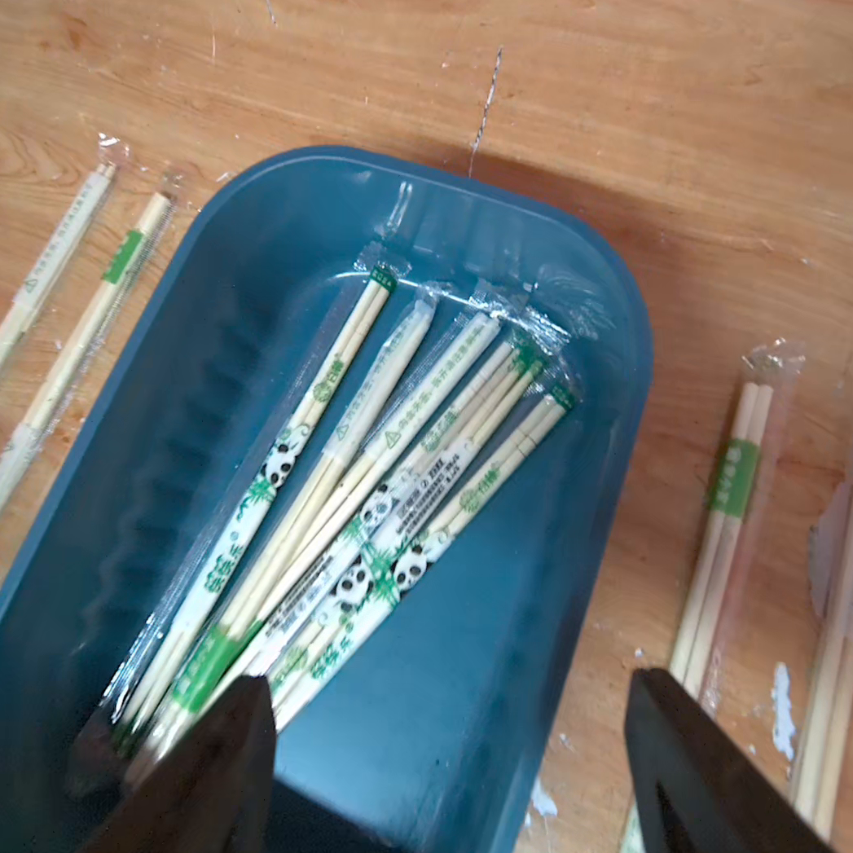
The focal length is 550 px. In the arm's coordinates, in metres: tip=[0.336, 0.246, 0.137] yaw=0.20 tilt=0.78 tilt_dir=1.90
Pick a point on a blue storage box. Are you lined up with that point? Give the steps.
Blue storage box: pixel (409, 758)
Spot straight below the gripper: (492, 634)
Offset right in the picture ~ -0.031 m
Offset up in the picture ~ -0.041 m
Picture right, in the arm's axes = (cos(yaw), sin(yaw)) = (cos(0.20), sin(0.20)) = (0.980, 0.199)
Picture up, in the arm's axes = (-sin(yaw), cos(yaw)) = (-0.199, 0.980)
Move = offset right * picture right + offset up * picture up = -0.031 * (0.980, 0.199) + (-0.041) * (-0.199, 0.980) = (-0.022, -0.046) m
Target = tip + move = (0.336, 0.246) + (-0.022, -0.046) = (0.314, 0.200) m
Distance to move = sqrt((-0.022)**2 + (-0.046)**2) = 0.051 m
Lined up (within 0.02 m)? 0.051 >= 0.02, so no
